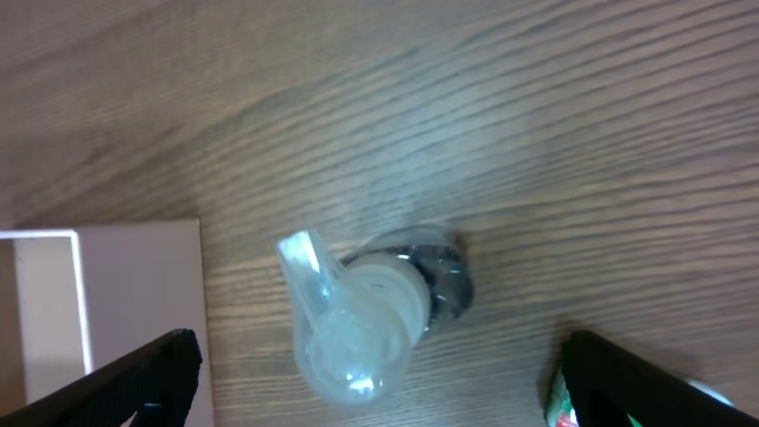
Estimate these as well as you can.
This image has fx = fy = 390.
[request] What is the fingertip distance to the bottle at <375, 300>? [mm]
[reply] About 29 mm.
